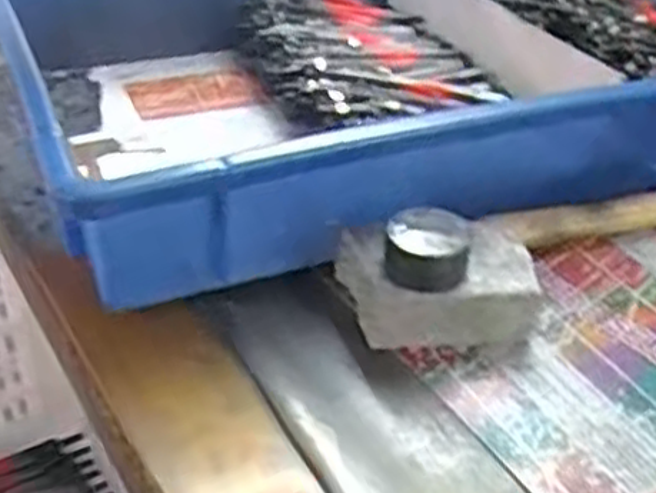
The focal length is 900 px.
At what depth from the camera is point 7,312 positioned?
74.1cm

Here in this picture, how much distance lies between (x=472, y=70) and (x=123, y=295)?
10.48 inches

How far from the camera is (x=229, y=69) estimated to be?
61.9cm

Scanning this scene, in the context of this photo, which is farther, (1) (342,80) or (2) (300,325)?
(1) (342,80)

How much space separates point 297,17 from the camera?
0.579 meters

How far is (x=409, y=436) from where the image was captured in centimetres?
36.0

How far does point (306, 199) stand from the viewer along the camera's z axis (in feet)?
1.335

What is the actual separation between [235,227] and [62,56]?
31.5 centimetres

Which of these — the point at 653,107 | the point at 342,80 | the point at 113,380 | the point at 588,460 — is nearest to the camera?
the point at 588,460

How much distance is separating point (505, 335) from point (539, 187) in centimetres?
10.6

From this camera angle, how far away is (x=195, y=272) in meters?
0.412

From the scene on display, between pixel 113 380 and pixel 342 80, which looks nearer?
pixel 113 380

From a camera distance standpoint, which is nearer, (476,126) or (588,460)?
(588,460)

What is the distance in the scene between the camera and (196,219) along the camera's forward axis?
0.385 m

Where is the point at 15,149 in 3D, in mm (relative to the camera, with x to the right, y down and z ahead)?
(-182, -57, 538)

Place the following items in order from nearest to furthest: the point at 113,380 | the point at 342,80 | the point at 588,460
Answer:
the point at 588,460 < the point at 113,380 < the point at 342,80

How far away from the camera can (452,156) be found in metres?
0.428

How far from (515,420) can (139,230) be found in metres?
0.174

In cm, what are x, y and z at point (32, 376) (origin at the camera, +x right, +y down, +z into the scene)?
(-24.6, 10.8, 77.5)

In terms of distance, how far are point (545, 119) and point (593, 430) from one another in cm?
15.6

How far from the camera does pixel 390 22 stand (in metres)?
0.602

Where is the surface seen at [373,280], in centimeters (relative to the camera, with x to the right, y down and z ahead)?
(2.0, 1.5, 39.4)

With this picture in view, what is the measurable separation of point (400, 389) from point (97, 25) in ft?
1.226
